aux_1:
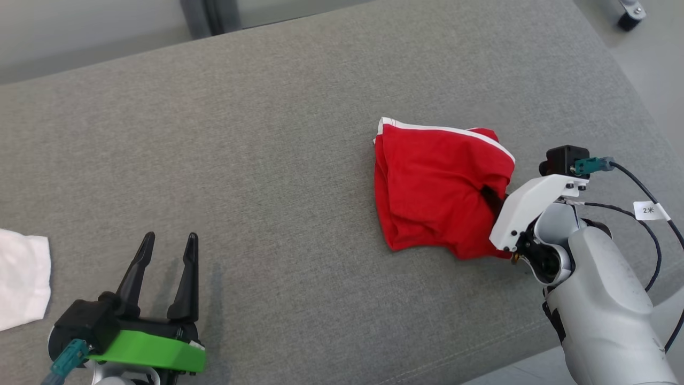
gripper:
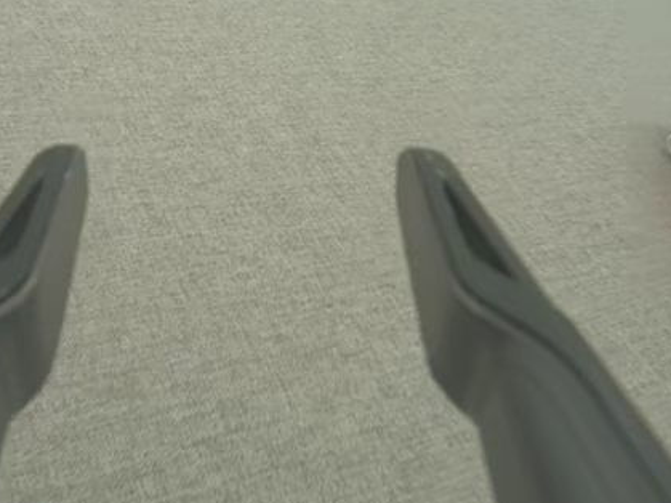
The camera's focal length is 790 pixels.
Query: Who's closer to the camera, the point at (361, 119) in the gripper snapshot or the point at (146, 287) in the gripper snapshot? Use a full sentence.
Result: Out of the point at (361, 119) in the gripper snapshot and the point at (146, 287) in the gripper snapshot, closest to the camera is the point at (146, 287) in the gripper snapshot.
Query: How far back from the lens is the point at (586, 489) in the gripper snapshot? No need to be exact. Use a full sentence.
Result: The point at (586, 489) in the gripper snapshot appears at a camera distance of 73 millimeters.
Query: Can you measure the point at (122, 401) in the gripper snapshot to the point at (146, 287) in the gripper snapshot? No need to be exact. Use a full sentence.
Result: From the point at (122, 401) in the gripper snapshot to the point at (146, 287) in the gripper snapshot it is 33 millimeters.
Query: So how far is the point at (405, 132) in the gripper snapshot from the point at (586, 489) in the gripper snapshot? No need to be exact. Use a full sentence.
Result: The real-world distance between the point at (405, 132) in the gripper snapshot and the point at (586, 489) in the gripper snapshot is approximately 222 millimeters.
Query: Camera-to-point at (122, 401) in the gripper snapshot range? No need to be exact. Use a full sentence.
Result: The point at (122, 401) in the gripper snapshot appears at a camera distance of 174 millimeters.
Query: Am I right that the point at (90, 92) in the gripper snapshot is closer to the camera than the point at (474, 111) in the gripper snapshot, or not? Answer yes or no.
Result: Yes.
